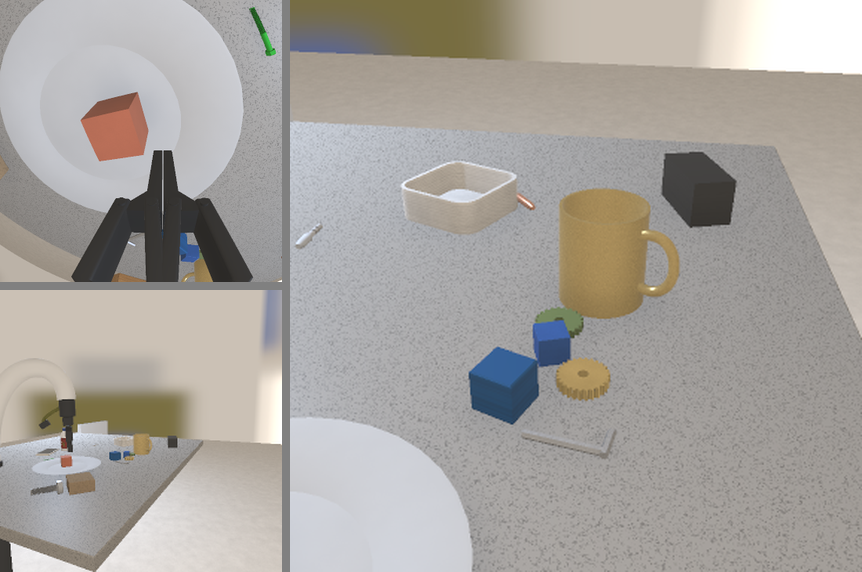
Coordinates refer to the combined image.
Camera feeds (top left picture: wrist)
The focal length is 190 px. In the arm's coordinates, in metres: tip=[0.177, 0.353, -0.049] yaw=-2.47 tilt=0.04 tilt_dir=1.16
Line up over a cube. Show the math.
Cube: pixel (117, 128)
Where the gripper would land: (164, 130)
Gap right in the picture ≈ -0.033 m
Gap up in the picture ≈ 0.024 m
Picture right, in the arm's axes = (cos(yaw), sin(yaw)) = (cos(-2.47), sin(-2.47)) = (-0.783, -0.622)
Picture up, in the arm's axes = (-sin(yaw), cos(yaw)) = (0.622, -0.783)
Move = gap right × picture right + gap up × picture up = -0.033 × (-0.783, -0.622) + 0.024 × (0.622, -0.783) = (0.041, 0.002) m
Target = tip + move = (0.177, 0.353) + (0.041, 0.002) = (0.218, 0.355) m
Length of the move = √(0.041² + 0.002²) = 0.041 m
Lined up before the move (within 0.02 m)? 0.041 ≥ 0.02, so no
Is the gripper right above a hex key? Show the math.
Hex key: pixel (134, 237)
Where the gripper would land: (164, 130)
Gap right in the picture ≈ -0.050 m
Gap up in the picture ≈ -0.206 m
Picture right, in the arm's axes = (cos(yaw), sin(yaw)) = (cos(-2.47), sin(-2.47)) = (-0.783, -0.622)
Picture up, in the arm's axes = (-sin(yaw), cos(yaw)) = (0.622, -0.783)
Move = gap right × picture right + gap up × picture up = -0.050 × (-0.783, -0.622) + (-0.206) × (0.622, -0.783) = (-0.089, 0.192) m
Target = tip + move = (0.177, 0.353) + (-0.089, 0.192) = (0.088, 0.545) m
Length of the move = √((-0.089)² + 0.192²) = 0.212 m
Lined up (within 0.02 m)? 0.212 ≥ 0.02, so no
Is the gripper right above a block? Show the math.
Block: pixel (191, 254)
Where the gripper would land: (164, 130)
Gap right in the picture ≈ 0.049 m
Gap up in the picture ≈ -0.237 m
Picture right, in the arm's axes = (cos(yaw), sin(yaw)) = (cos(-2.47), sin(-2.47)) = (-0.783, -0.622)
Picture up, in the arm's axes = (-sin(yaw), cos(yaw)) = (0.622, -0.783)
Move = gap right × picture right + gap up × picture up = 0.049 × (-0.783, -0.622) + (-0.237) × (0.622, -0.783) = (-0.186, 0.155) m
Target = tip + move = (0.177, 0.353) + (-0.186, 0.155) = (-0.009, 0.508) m
Length of the move = √((-0.186)² + 0.155²) = 0.242 m
Lined up (within 0.02 m)? 0.242 ≥ 0.02, so no
